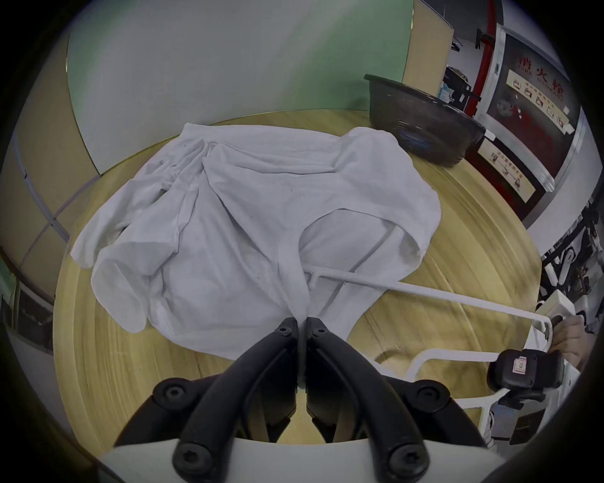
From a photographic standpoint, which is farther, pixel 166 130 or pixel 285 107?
pixel 285 107

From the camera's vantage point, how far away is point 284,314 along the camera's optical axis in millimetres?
138

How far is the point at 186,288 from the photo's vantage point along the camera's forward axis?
14.7 centimetres

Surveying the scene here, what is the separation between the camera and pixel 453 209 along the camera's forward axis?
0.244 metres

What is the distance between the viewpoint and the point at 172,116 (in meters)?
0.328

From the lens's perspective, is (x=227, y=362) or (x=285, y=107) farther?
(x=285, y=107)

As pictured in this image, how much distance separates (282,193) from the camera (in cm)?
22.7

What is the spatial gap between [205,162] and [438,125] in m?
0.454

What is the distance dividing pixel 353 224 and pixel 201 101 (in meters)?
0.516

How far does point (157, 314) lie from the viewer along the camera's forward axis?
128 mm

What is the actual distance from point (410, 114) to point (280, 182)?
317mm

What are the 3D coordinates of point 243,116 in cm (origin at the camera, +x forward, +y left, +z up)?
(43.1, 17.7, 37.4)

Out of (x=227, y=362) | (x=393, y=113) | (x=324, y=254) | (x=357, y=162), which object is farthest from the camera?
(x=393, y=113)

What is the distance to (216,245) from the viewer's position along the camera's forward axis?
173 millimetres

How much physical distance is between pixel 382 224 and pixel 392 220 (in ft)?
0.042

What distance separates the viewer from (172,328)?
125 millimetres

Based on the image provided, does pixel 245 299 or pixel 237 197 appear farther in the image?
pixel 237 197

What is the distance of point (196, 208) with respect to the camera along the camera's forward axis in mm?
199

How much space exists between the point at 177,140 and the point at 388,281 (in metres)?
0.531

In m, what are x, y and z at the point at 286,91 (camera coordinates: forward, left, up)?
(0.413, 0.048, 0.454)

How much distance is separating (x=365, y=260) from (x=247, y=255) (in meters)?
0.120

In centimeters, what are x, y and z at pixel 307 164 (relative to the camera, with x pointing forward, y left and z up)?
(26.2, -0.7, 12.1)

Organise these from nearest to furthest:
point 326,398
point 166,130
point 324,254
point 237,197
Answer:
point 326,398
point 324,254
point 237,197
point 166,130
